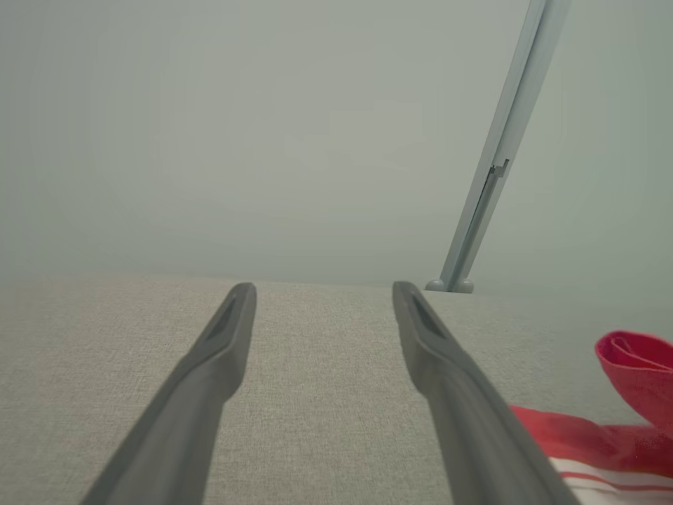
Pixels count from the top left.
- What depth would a depth sensor at the camera report for the spot at pixel (594, 187)?
a. 28.4 inches
b. 19.0 inches
- a
- Estimate depth: the metal post @ (497, 155).
a. 14.5 inches
b. 26.2 inches
c. 8.0 inches
d. 4.4 inches
- b
- What depth does the camera see the spot at pixel (269, 331) at?
a. 11.7 inches
b. 6.1 inches
- a
